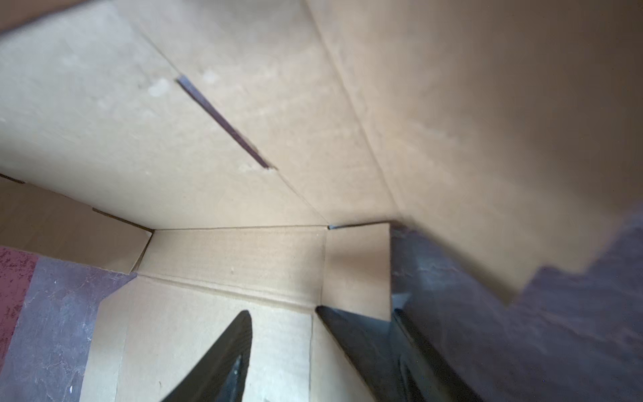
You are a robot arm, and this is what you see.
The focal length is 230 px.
Operator: Estimate how far from the lens the surface at (62,159) is.
A: 45.1 centimeters
B: 11.3 centimeters
C: 90.1 centimeters
D: 22.5 centimeters
Robot: B: 11.3 centimeters
Operator: Depth reading at the surface at (165,242)?
A: 3.3 centimeters
B: 11.3 centimeters
C: 20.8 centimeters
D: 6.1 centimeters
Robot: C: 20.8 centimeters
Operator: The surface at (62,159) and the surface at (395,364): distance?
A: 10.0 centimeters
B: 18.0 centimeters
Robot: B: 18.0 centimeters
